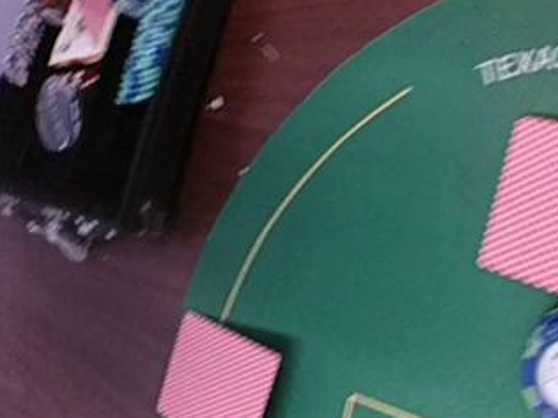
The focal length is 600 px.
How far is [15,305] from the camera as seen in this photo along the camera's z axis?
20.51 inches

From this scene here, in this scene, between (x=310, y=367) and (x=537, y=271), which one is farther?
(x=310, y=367)

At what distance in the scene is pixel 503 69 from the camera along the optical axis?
24.3 cm

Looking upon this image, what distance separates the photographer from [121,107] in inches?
15.42

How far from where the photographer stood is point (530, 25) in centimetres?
23.8

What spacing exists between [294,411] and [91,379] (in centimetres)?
19.7

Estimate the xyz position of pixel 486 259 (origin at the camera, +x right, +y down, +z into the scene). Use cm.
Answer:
(8.4, 2.0, 23.3)

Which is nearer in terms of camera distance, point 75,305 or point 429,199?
point 429,199

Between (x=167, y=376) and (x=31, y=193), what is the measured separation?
187 mm

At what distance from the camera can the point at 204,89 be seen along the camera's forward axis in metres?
0.38

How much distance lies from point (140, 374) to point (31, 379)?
172 millimetres

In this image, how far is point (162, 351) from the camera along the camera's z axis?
0.36 m

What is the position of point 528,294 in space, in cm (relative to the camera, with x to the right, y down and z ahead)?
(9.7, 3.2, 21.9)

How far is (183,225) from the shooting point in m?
0.37

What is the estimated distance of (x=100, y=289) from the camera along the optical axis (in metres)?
0.42

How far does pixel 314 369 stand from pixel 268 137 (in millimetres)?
130

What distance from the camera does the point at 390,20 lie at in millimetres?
292

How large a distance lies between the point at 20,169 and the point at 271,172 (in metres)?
0.28

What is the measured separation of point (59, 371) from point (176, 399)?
0.546 feet

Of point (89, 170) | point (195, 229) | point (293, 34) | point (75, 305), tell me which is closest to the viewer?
point (293, 34)

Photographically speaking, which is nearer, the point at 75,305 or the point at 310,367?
the point at 310,367

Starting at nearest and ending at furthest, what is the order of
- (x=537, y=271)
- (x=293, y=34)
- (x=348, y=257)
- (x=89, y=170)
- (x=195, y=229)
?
1. (x=537, y=271)
2. (x=348, y=257)
3. (x=293, y=34)
4. (x=195, y=229)
5. (x=89, y=170)

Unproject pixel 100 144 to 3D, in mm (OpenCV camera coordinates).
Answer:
(-123, -46, 401)
